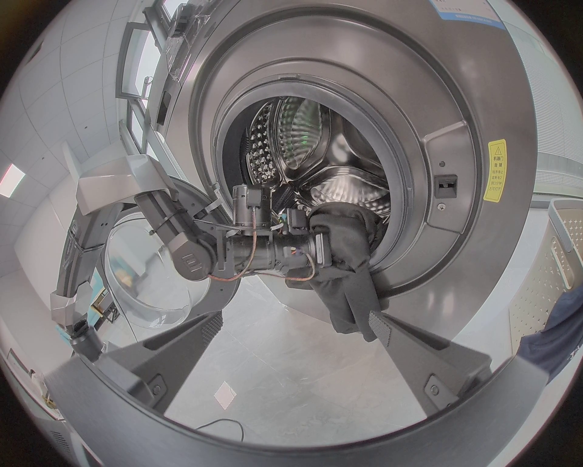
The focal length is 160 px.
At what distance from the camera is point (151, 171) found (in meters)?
0.157

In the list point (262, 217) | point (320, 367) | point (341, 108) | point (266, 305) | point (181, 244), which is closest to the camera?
point (341, 108)

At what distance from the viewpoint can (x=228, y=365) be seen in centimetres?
49.3

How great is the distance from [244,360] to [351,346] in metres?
0.405

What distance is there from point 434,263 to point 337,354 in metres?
0.424

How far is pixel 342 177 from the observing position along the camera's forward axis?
0.463 metres

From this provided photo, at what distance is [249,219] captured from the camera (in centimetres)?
20.9

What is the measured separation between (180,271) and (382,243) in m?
0.265

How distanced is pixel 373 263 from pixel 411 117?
185 mm

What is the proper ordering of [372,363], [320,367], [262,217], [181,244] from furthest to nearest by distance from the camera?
[320,367], [372,363], [262,217], [181,244]

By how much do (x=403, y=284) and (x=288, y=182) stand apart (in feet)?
1.629

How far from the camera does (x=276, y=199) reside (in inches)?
19.75

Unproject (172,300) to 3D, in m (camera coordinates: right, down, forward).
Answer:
(-0.345, 0.196, 0.369)

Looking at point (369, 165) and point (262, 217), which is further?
point (369, 165)

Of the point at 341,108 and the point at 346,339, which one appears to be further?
the point at 346,339

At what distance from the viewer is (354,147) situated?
0.368 m

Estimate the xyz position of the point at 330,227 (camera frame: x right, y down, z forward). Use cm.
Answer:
(5.8, -0.9, 23.4)

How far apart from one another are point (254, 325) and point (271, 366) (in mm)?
206

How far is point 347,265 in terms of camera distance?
0.767 feet

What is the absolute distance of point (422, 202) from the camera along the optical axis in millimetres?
128

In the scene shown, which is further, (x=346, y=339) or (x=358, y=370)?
(x=346, y=339)

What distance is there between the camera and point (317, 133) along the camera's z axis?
398mm

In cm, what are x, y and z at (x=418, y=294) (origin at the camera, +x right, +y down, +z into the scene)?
(19.5, 9.4, 19.3)
